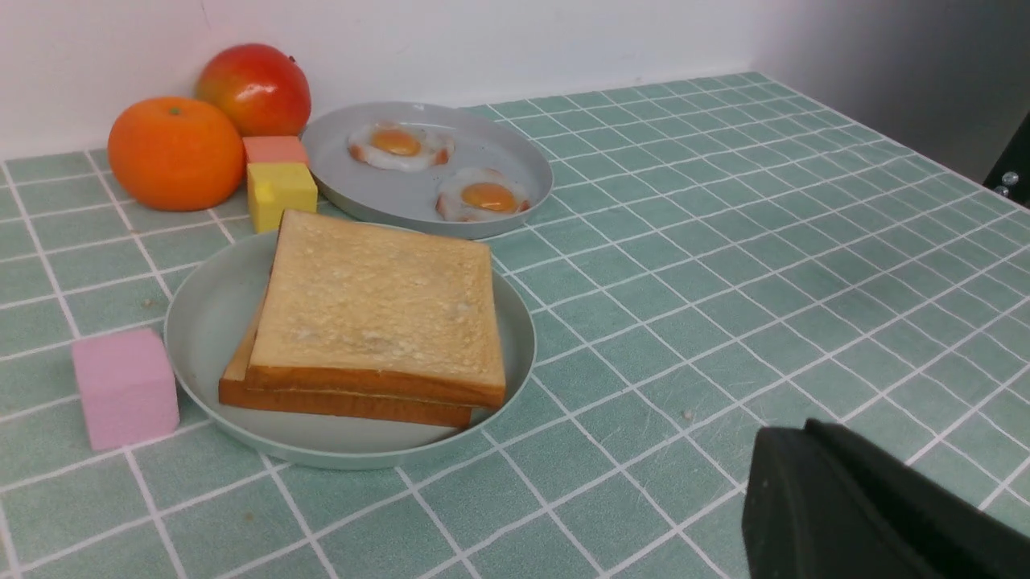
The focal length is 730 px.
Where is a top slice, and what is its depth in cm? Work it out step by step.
Location: (376, 326)
Edge pixels: (267, 298), (495, 317)
Apparent size = sqrt((495 - 267)^2 + (317 - 298)^2) = 229 px
True size ≈ 11.4 cm
Distance = focal length * true size / apparent size = 730 * 11.4 / 229 = 36.3 cm
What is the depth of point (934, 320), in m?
0.575
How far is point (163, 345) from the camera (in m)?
0.329
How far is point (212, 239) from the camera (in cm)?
46.1
